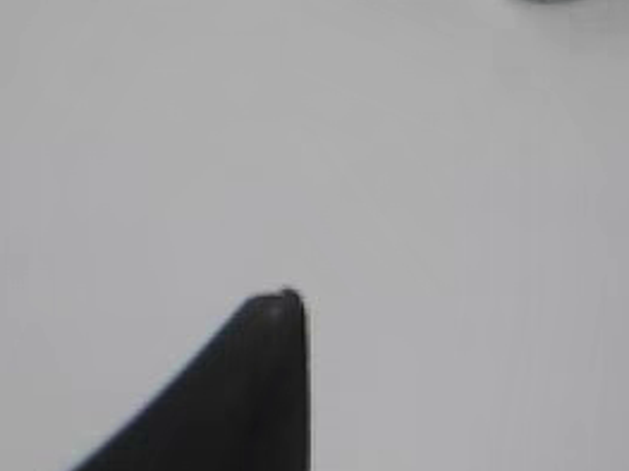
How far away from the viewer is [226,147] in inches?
17.41

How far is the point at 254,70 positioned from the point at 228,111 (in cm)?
2.2

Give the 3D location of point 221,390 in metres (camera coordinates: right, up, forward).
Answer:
(-0.007, -0.012, 0.099)

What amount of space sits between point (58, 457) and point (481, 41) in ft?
0.699

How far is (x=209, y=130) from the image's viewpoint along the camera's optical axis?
17.61 inches

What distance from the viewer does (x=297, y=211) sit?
1.385ft

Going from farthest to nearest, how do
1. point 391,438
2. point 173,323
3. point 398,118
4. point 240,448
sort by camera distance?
point 398,118 > point 173,323 > point 391,438 > point 240,448

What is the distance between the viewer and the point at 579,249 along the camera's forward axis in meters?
0.400

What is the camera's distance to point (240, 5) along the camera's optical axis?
1.582 feet

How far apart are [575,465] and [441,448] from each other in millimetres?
40

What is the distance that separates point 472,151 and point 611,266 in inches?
2.66

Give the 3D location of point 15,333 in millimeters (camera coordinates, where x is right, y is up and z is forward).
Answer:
(-96, -30, 409)

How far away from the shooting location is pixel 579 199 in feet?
1.349

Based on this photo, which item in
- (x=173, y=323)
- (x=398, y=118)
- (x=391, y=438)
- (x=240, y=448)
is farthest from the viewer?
(x=398, y=118)

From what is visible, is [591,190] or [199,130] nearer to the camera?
[591,190]

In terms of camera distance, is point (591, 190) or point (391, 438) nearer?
point (391, 438)

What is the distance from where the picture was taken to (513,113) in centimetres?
43.5

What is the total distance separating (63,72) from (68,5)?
37 mm

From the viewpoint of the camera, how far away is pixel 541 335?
384mm

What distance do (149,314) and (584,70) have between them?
0.602 feet

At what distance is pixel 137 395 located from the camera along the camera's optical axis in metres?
0.391

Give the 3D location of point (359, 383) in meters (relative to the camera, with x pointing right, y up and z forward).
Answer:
(0.015, -0.046, 0.383)

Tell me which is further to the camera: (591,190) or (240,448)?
(591,190)
